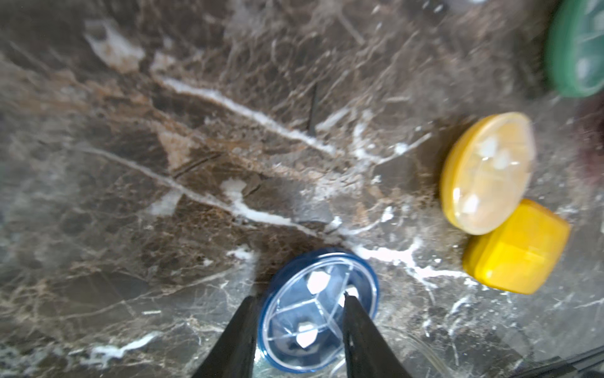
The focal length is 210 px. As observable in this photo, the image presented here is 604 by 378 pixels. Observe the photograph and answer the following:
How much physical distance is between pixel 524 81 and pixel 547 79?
26 millimetres

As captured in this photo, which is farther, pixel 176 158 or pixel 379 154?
pixel 379 154

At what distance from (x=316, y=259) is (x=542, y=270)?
21.6 cm

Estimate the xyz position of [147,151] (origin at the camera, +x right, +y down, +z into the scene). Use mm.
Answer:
(-61, -14, 85)

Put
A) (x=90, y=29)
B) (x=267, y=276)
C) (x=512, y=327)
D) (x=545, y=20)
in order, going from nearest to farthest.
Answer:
(x=90, y=29) → (x=267, y=276) → (x=545, y=20) → (x=512, y=327)

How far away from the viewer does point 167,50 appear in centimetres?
7.9

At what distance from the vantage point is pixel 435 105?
0.13 metres

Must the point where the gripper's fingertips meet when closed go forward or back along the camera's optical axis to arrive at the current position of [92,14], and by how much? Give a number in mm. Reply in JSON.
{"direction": "back", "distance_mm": 25}

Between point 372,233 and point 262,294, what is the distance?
0.08 m

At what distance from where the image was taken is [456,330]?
0.21 m

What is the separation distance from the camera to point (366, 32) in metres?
0.10

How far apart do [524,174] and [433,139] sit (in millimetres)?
77

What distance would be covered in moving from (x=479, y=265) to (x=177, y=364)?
217 millimetres

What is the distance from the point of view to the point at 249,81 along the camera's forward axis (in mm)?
91

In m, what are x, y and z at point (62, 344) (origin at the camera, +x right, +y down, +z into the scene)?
(-0.105, 0.064, 0.093)

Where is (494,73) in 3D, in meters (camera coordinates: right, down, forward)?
(0.128, -0.071, 0.138)

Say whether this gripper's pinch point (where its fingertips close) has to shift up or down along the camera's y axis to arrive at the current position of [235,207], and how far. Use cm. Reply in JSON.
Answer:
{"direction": "up", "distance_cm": 4.2}

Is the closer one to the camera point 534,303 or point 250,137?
point 250,137

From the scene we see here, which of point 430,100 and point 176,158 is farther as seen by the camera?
point 430,100

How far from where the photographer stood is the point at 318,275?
11.9 cm

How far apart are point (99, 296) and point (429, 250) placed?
0.20m

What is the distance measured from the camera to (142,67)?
0.08 m

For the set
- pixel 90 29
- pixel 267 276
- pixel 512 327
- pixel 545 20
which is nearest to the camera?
pixel 90 29

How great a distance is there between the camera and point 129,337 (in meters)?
0.10

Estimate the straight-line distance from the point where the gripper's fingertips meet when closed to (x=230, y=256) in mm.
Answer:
42

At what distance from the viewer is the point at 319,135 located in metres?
0.11

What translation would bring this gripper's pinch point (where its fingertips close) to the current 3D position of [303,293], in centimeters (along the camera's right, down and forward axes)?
(0.3, 0.6, 2.7)
